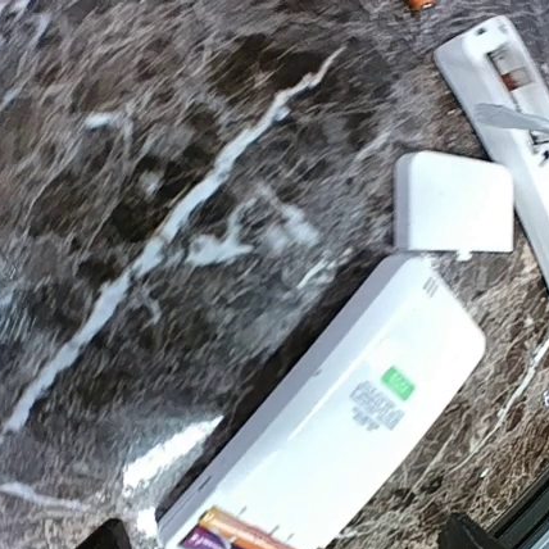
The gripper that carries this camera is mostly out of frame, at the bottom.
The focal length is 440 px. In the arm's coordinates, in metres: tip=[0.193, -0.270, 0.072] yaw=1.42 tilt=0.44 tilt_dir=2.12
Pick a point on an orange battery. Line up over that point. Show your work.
Orange battery: at (223, 525)
Where the gripper would land: (238, 461)
Error right in the image ≈ -0.006 m
Error up in the image ≈ -0.025 m
Image right, in the arm's axes = (cos(yaw), sin(yaw)) = (cos(1.42), sin(1.42)) = (0.150, 0.989)
Image up, in the arm's axes = (-sin(yaw), cos(yaw)) = (-0.989, 0.150)
Move = error right × image right + error up × image up = -0.006 × (0.150, 0.989) + (-0.025) × (-0.989, 0.150) = (0.024, -0.010) m
Goal = tip + move = (0.193, -0.270) + (0.024, -0.010) = (0.217, -0.280) m
Length of the move = √(0.024² + (-0.010)²) = 0.026 m
Lined up before moving (within 0.02 m)? 0.026 ≥ 0.02, so no
